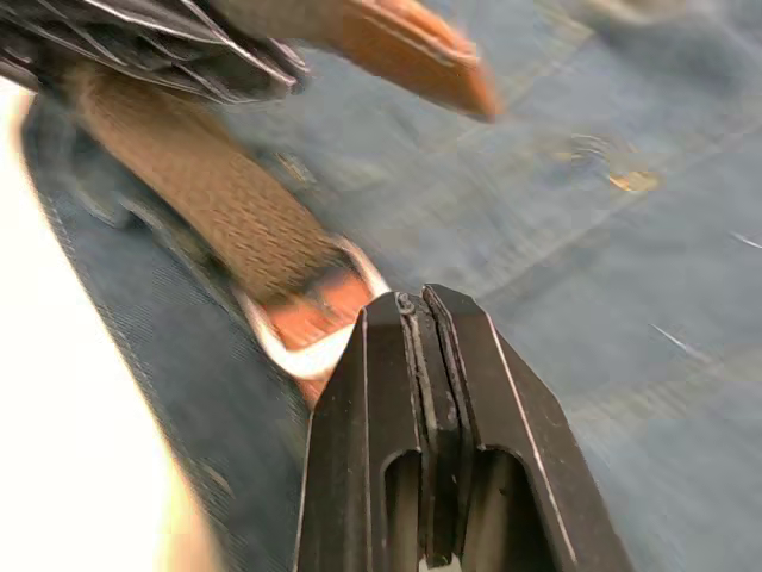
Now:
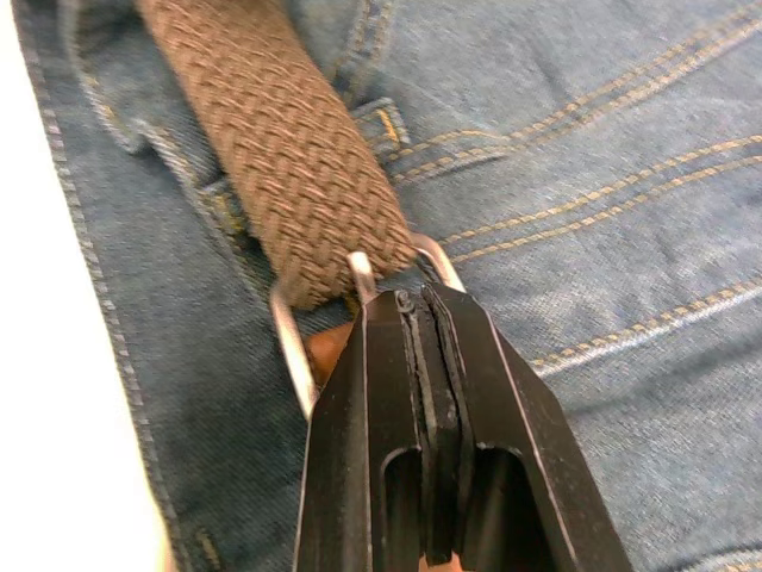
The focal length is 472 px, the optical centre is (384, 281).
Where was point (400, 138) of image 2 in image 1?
[311, 182]
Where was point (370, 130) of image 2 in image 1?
[290, 180]
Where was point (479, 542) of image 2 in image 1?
on the gripper
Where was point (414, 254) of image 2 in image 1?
[330, 245]
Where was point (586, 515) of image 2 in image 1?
on the gripper
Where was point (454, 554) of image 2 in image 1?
on the gripper
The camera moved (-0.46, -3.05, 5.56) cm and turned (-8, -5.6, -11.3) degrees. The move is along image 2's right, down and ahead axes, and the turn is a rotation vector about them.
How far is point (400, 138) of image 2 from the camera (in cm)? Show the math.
Same point in image 1: (311, 182)
Lens distortion: small
Corrected for the turn = (311, 182) rotated by (8, 5.6, 11.3) degrees = (383, 104)
Parallax in y = 104 - 138 = -34 px
Pixels from centre = 104 - 281 = -177 px
Depth = (focal length × move down - pixels from centre × move ahead) / parallax = (472 × (-3.05) - (-177) × 5.56) / (-34) = (-1439.6 - (-984.12)) / (-34) = -455.48 / (-34) = 13.4 cm
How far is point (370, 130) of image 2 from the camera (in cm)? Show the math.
Same point in image 1: (290, 180)
Lens distortion: small
Corrected for the turn = (290, 180) rotated by (8, 5.6, 11.3) degrees = (363, 98)
Parallax in y = 98 - 130 = -32 px
Pixels from centre = 98 - 281 = -183 px
Depth = (focal length × move down - pixels from centre × move ahead) / parallax = (472 × (-3.05) - (-183) × 5.56) / (-32) = (-1439.6 - (-1017.48)) / (-32) = -422.12 / (-32) = 13.2 cm
